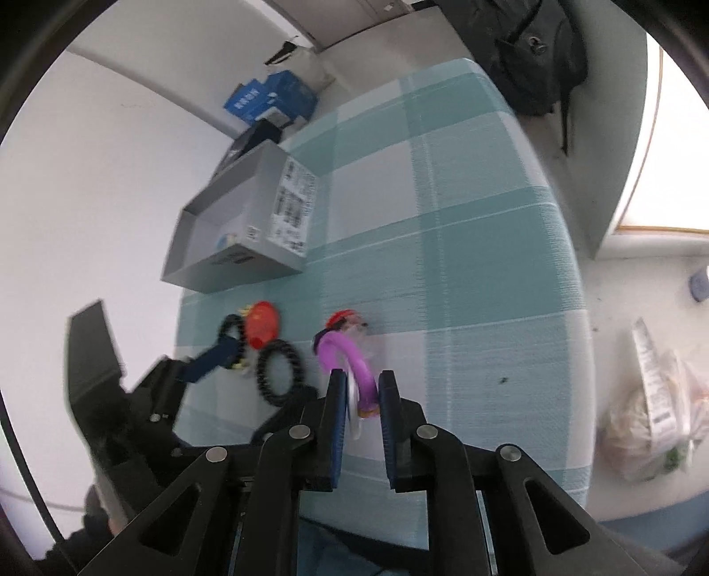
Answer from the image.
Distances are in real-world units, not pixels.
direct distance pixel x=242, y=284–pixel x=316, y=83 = 1.491 meters
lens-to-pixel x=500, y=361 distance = 0.116 meters
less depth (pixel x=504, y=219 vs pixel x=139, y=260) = pixel x=504, y=219
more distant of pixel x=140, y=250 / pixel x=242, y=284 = pixel x=140, y=250
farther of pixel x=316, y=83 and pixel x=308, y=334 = pixel x=316, y=83
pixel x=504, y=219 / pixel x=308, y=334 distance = 0.146 meters
